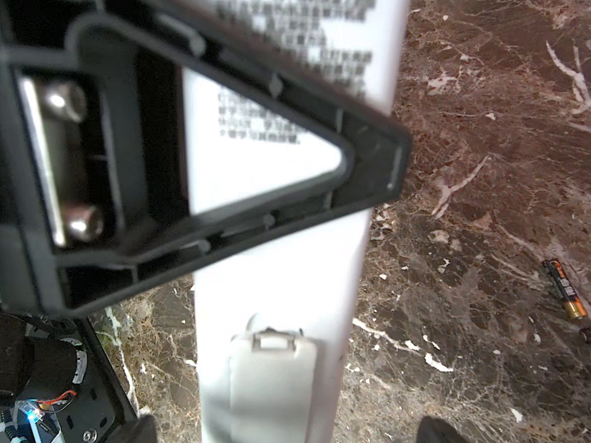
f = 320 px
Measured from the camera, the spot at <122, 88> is 6.3cm away.
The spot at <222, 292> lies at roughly 8.8cm from the camera.
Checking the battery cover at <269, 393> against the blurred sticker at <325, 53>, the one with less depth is the blurred sticker.
